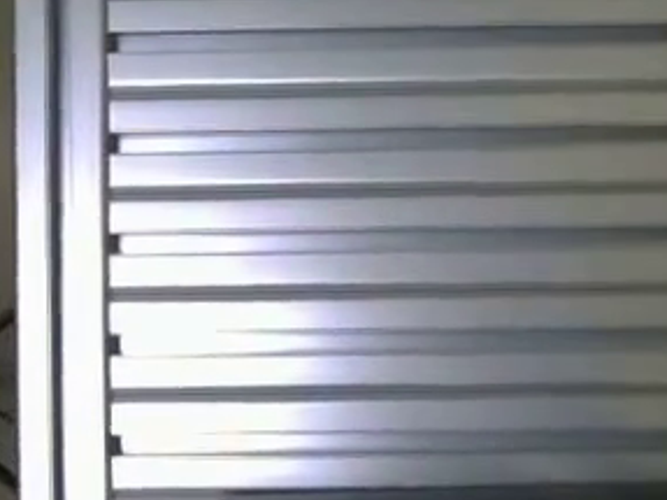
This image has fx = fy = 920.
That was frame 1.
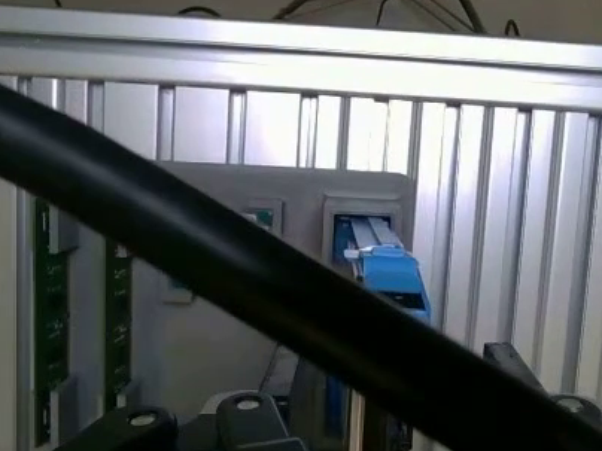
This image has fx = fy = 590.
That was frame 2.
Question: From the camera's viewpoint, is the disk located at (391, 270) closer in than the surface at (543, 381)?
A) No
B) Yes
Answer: B)

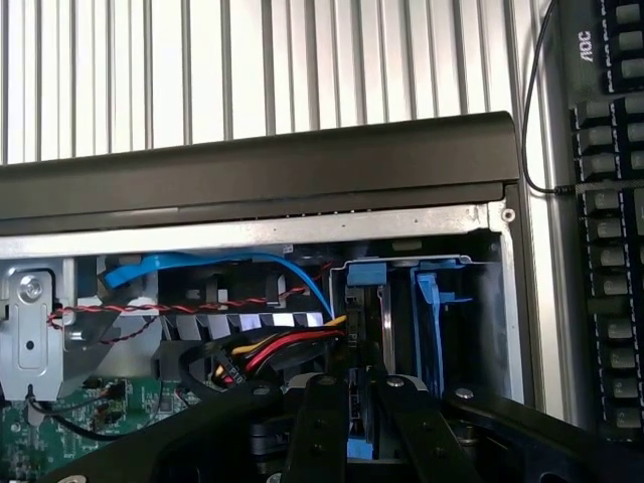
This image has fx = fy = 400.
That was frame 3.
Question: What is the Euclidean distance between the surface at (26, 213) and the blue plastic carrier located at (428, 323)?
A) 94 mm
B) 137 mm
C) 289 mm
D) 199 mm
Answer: D)

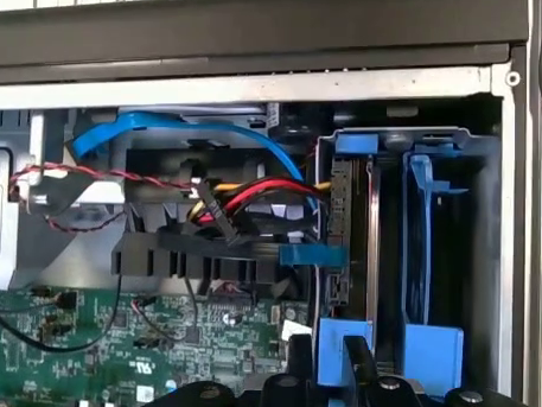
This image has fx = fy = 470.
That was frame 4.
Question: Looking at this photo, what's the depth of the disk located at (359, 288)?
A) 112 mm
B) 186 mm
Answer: B)

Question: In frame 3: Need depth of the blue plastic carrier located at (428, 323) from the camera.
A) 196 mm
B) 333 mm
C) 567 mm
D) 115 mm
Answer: A)

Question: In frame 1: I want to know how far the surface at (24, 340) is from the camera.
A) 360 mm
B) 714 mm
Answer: A)

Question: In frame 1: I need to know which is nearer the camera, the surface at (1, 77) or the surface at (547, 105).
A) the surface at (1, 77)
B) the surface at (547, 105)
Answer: B)

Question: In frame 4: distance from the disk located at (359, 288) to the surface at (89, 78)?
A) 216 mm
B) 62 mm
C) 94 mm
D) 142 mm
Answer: D)

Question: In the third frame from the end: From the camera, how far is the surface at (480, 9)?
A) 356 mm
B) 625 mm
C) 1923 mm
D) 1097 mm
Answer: D)

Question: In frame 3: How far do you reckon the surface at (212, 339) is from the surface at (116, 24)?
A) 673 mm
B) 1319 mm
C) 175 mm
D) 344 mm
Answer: D)

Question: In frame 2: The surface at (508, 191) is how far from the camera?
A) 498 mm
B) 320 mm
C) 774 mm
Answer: B)

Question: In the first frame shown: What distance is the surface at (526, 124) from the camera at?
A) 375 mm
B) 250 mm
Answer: A)

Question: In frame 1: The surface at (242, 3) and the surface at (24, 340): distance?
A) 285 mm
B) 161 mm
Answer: B)

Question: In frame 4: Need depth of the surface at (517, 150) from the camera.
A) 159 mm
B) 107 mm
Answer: A)

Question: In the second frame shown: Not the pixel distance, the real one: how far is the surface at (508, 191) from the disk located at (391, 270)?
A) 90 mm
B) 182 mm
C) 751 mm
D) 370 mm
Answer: B)

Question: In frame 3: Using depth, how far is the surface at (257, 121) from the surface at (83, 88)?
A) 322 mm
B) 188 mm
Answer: B)

